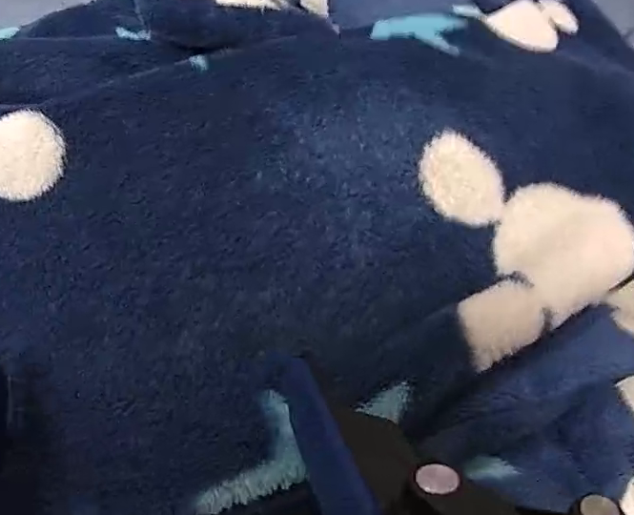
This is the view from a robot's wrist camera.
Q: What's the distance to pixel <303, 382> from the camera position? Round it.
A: 11 cm
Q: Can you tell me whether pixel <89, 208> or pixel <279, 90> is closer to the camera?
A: pixel <89, 208>
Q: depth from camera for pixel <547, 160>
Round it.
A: 18 cm
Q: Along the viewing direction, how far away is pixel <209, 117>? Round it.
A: 15 cm
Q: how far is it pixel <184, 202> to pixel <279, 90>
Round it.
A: 5 cm
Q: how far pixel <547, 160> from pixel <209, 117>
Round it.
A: 11 cm
